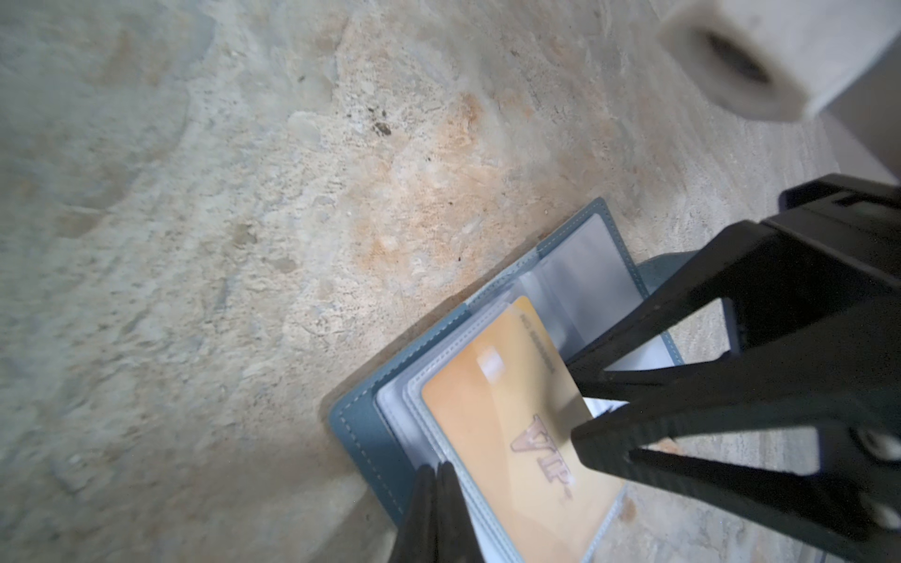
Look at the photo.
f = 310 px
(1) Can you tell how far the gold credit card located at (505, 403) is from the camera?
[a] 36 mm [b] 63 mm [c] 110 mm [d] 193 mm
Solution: c
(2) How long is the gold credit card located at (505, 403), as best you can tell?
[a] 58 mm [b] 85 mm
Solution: b
